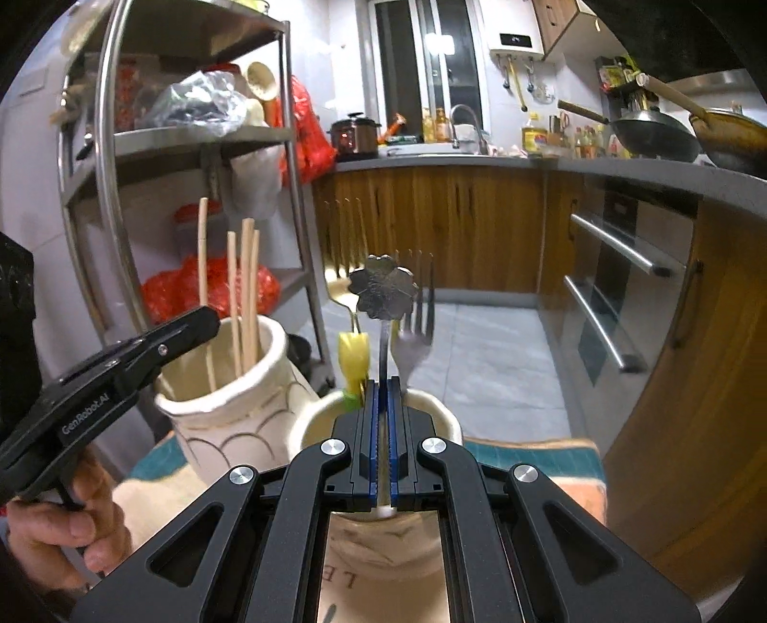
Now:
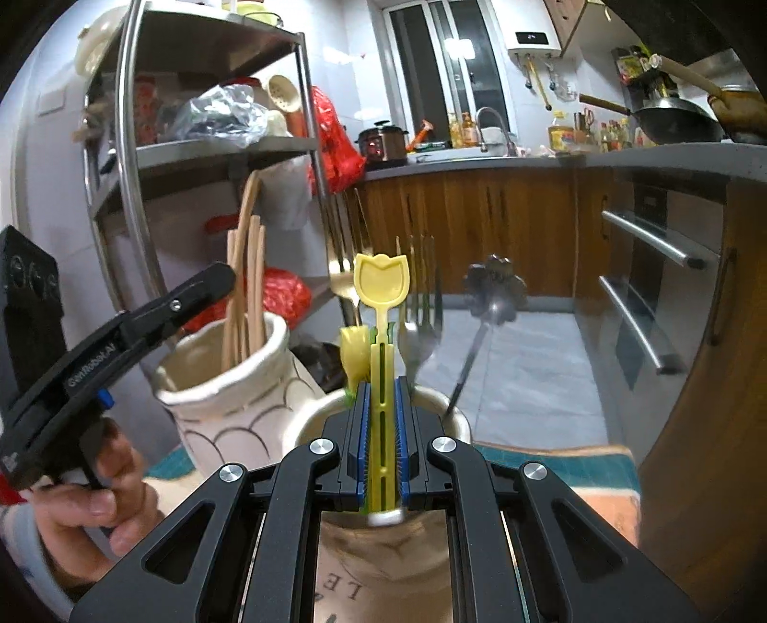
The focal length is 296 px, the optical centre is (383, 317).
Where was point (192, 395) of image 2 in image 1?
[200, 406]
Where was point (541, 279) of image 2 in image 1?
[506, 274]
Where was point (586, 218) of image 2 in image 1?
[553, 219]
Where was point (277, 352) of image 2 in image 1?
[279, 361]
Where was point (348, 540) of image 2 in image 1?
[358, 532]
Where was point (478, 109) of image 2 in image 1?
[453, 106]
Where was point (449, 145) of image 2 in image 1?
[421, 139]
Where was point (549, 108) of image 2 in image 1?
[525, 109]
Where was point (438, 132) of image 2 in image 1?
[410, 126]
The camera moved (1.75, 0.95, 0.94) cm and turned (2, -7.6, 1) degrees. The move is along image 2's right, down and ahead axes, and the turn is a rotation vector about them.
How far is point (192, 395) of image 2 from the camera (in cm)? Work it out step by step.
Match in image 1: (200, 406)
Lens distortion: too large to triangulate
Depth by eye ≈ 10.0 cm
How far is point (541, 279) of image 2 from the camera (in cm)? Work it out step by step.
Match in image 1: (506, 274)
Lens distortion: too large to triangulate
Depth by eye ≈ 132.5 cm
